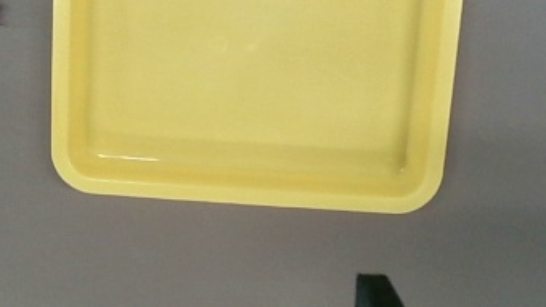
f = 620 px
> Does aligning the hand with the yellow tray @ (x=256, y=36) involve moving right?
yes
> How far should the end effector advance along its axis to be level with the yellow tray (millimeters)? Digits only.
378
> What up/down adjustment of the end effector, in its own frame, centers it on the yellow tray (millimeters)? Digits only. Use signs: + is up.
38
